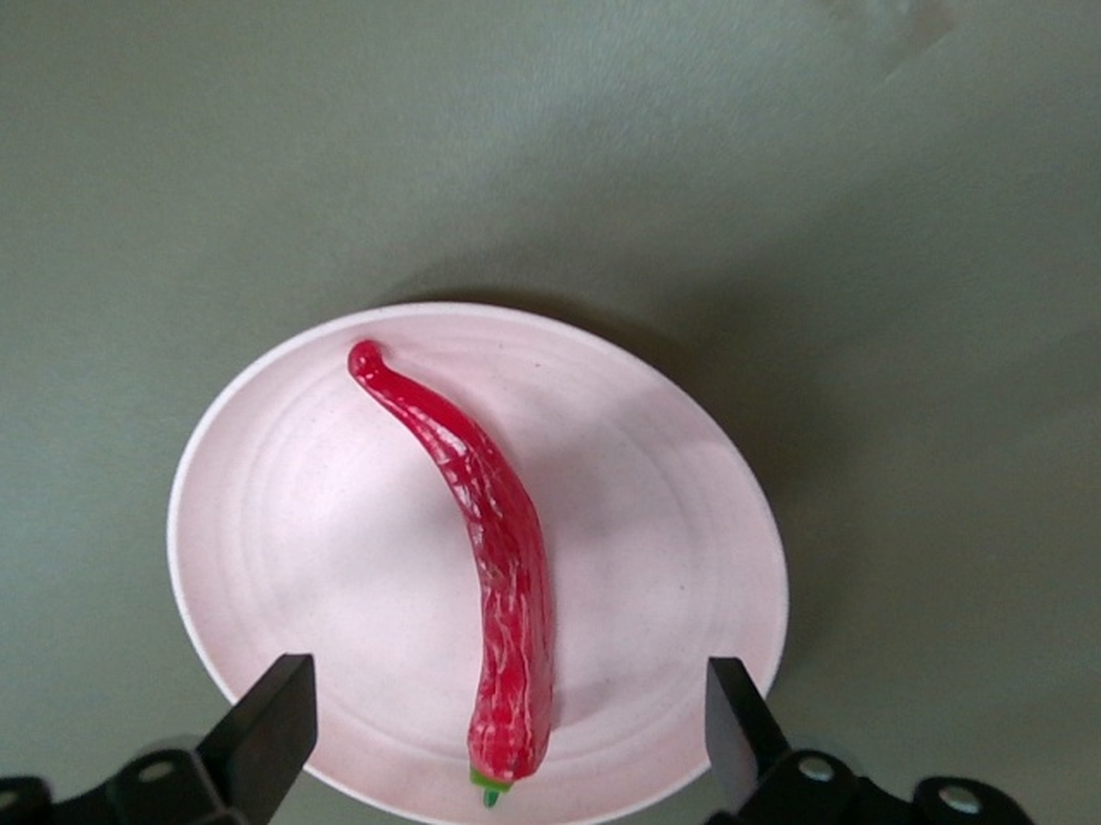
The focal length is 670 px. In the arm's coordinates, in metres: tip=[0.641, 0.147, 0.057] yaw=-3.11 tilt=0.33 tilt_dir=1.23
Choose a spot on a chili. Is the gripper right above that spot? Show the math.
Chili: at (513, 573)
Spot straight below the gripper: (542, 553)
Gap right in the image ≈ -0.008 m
Gap up in the image ≈ -0.003 m
Image right, in the arm's axes = (cos(yaw), sin(yaw)) = (cos(-3.11), sin(-3.11)) = (-1.000, -0.032)
Image up, in the arm's axes = (-sin(yaw), cos(yaw)) = (0.032, -1.000)
Move = gap right × image right + gap up × image up = -0.008 × (-1.000, -0.032) + (-0.003) × (0.032, -1.000) = (0.008, 0.003) m
Goal = tip + move = (0.641, 0.147) + (0.008, 0.003) = (0.649, 0.150) m
Length of the move = √(0.008² + 0.003²) = 0.009 m
Lined up (within 0.02 m)? 0.009 < 0.02, so yes
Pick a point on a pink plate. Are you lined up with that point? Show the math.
Pink plate: at (308, 516)
Spot straight below the gripper: (542, 553)
Gap right in the image ≈ -0.081 m
Gap up in the image ≈ 0.006 m
Image right, in the arm's axes = (cos(yaw), sin(yaw)) = (cos(-3.11), sin(-3.11)) = (-1.000, -0.032)
Image up, in the arm's axes = (-sin(yaw), cos(yaw)) = (0.032, -1.000)
Move = gap right × image right + gap up × image up = -0.081 × (-1.000, -0.032) + 0.006 × (0.032, -1.000) = (0.081, -0.003) m
Goal = tip + move = (0.641, 0.147) + (0.081, -0.003) = (0.722, 0.144) m
Length of the move = √(0.081² + (-0.003)²) = 0.081 m
Lined up (within 0.02 m)? 0.081 ≥ 0.02, so no
